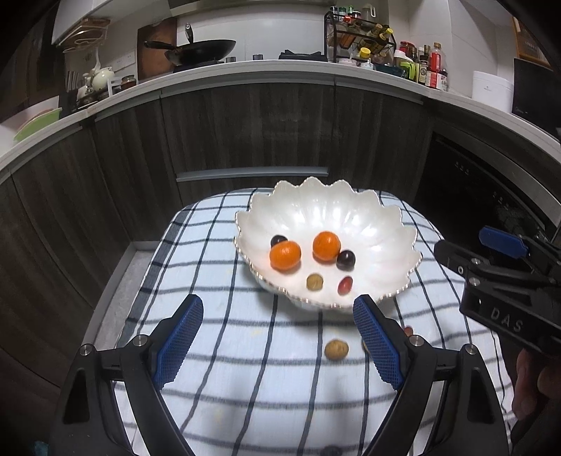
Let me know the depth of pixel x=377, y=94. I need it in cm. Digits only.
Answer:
55.5
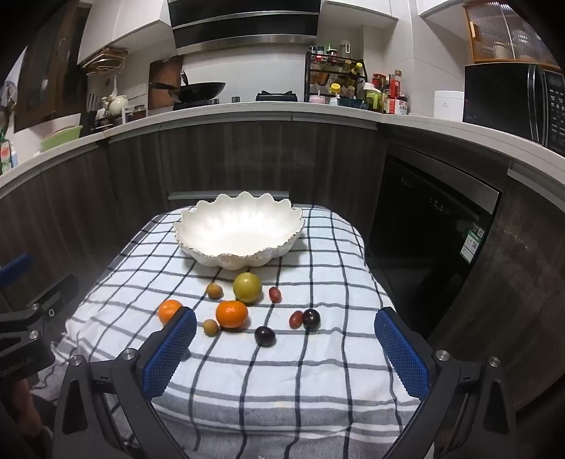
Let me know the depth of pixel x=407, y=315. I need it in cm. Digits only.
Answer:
64.0
